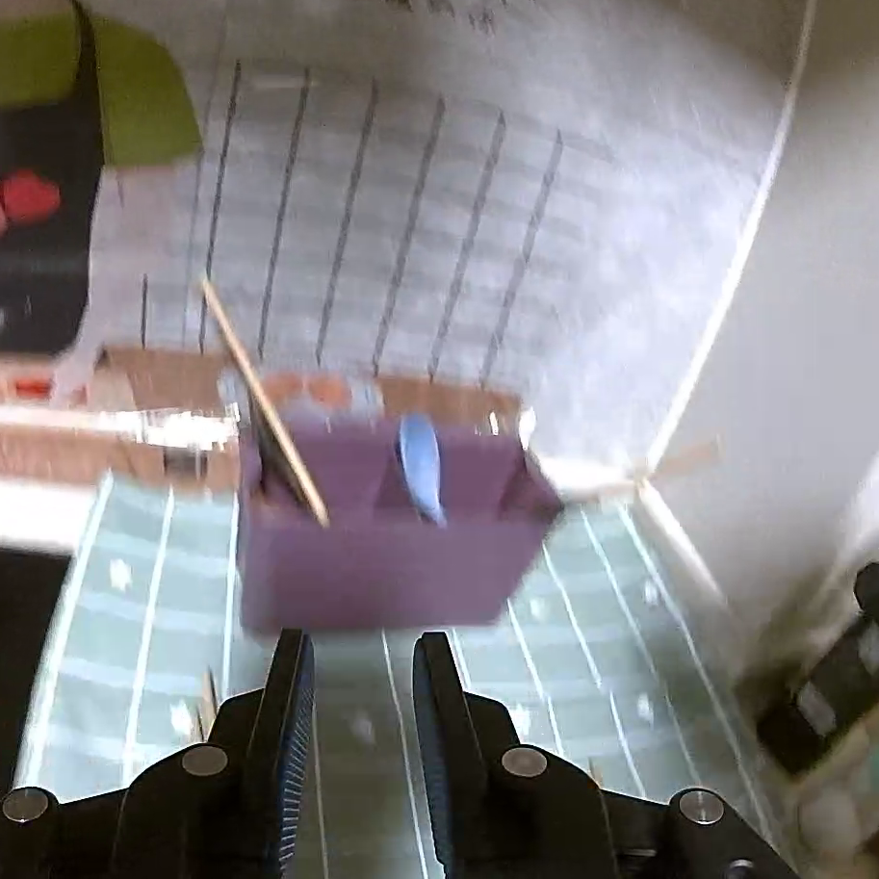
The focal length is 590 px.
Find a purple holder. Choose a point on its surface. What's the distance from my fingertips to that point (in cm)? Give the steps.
Where the fingertips would meet: at (357, 646), depth ≈ 13.1 cm
Purple holder: at (380, 569), depth ≈ 33.0 cm
Forward = object depth - fingertip depth = 33.0 - 13.1 = 19.9 cm
Right of the fingertips ≈ 1.3 cm
Down from the fingertips ≈ 0.8 cm
Straight-line distance = sqrt(forward^2 + right^2 + down^2) = sqrt(19.9^2 + 1.3^2 + 0.8^2) = 20.0 cm
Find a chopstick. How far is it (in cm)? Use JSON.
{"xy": [299, 481], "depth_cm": 33.8}
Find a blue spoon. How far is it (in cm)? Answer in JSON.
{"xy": [417, 434], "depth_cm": 35.9}
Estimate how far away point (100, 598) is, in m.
0.338
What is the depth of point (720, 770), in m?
0.314
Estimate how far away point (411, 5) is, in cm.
25.8
